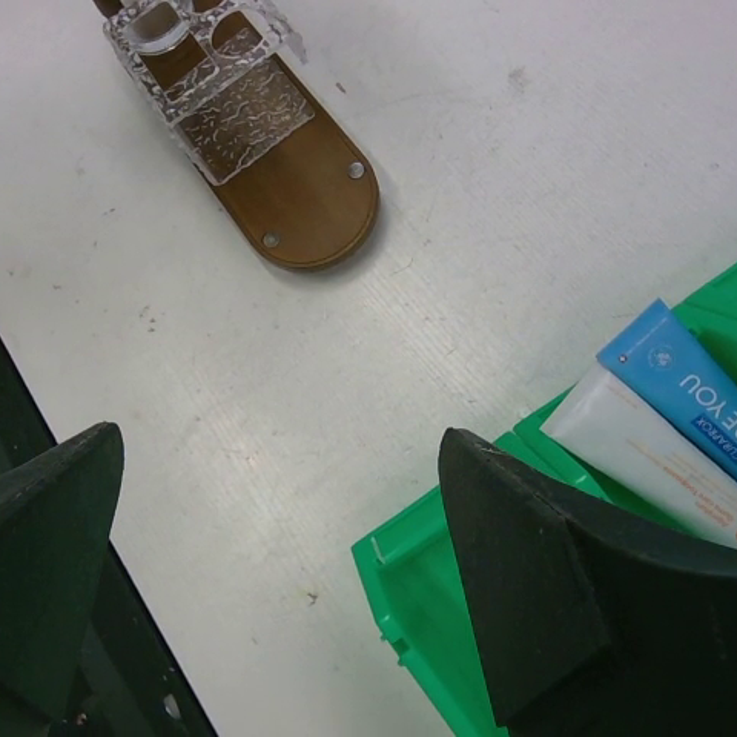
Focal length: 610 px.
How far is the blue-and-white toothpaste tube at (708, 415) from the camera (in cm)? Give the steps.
Actual size ~ 3.6 cm
Endpoints: (689, 438), (735, 385)
Apparent size = sqrt((735 - 689)**2 + (438 - 385)**2) = 70 px
Depth = focal length * actual size / apparent size = 610 * 3.6 / 70 = 31.4 cm
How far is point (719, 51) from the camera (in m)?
0.39
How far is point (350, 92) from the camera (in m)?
0.46
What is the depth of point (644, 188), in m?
0.39
